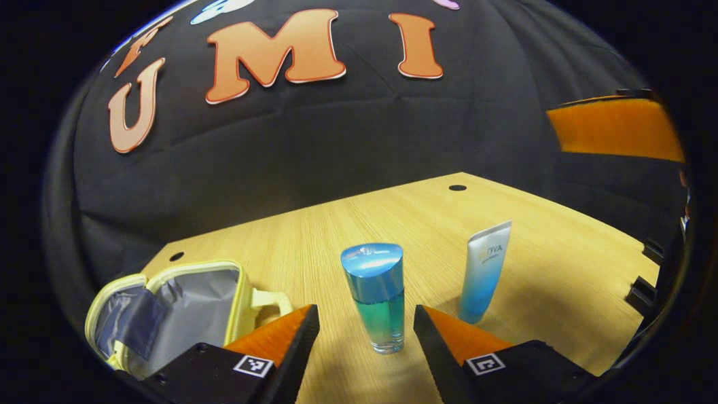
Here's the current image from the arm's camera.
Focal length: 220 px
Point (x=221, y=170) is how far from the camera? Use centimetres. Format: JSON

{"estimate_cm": 52.8}

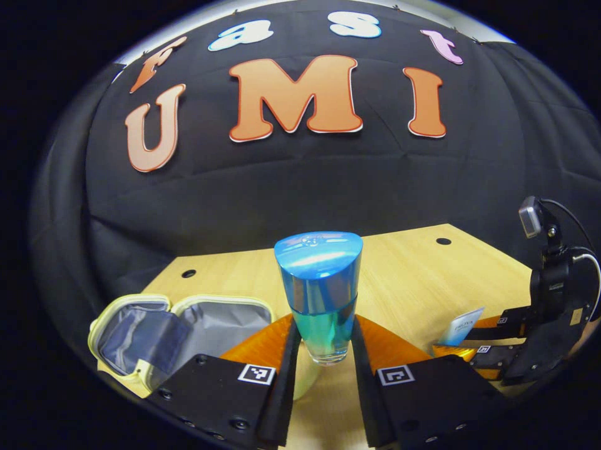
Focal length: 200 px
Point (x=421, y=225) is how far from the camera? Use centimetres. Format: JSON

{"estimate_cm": 69.1}

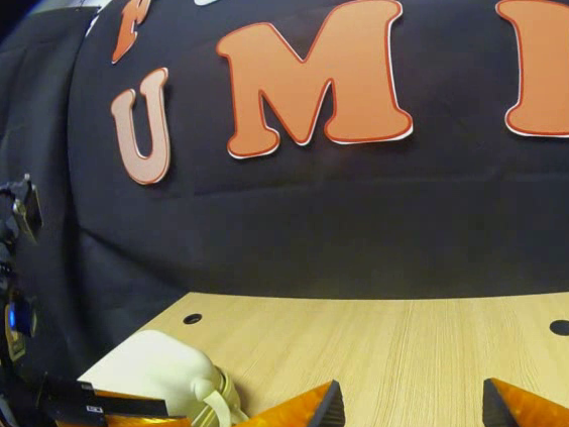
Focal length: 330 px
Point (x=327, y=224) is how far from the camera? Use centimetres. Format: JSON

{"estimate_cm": 60.2}

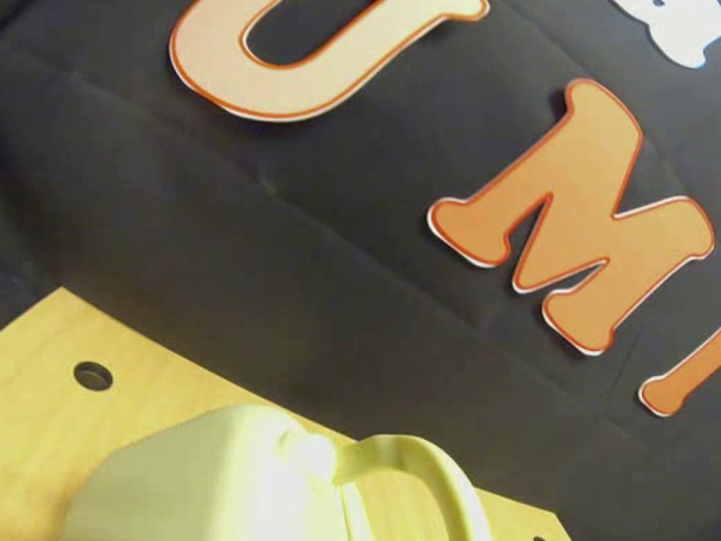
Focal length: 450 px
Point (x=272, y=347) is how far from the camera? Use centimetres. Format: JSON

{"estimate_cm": 67.6}

